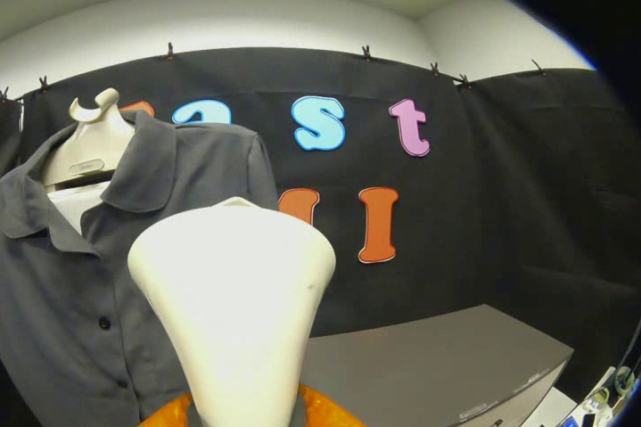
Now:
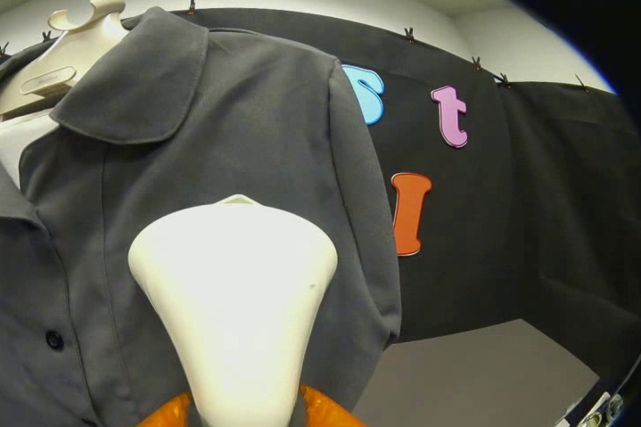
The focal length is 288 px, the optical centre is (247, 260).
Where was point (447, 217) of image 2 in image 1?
[416, 221]
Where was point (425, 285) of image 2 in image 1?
[403, 287]
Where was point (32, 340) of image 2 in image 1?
[88, 325]
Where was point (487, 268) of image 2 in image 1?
[463, 265]
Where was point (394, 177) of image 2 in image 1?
[361, 193]
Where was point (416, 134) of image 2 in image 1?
[378, 150]
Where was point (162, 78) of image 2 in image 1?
[154, 173]
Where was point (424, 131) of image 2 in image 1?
[386, 146]
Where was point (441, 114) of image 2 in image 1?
[401, 128]
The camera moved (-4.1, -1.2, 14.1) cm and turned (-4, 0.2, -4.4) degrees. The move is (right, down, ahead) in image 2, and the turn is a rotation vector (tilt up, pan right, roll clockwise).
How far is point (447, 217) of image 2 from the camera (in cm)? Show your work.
Match in image 1: (416, 221)
Lens distortion: too large to triangulate
Estimated depth: about 83.6 cm
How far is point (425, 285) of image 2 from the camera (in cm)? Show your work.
Match in image 1: (403, 287)
Lens distortion: too large to triangulate
Estimated depth: about 91.4 cm
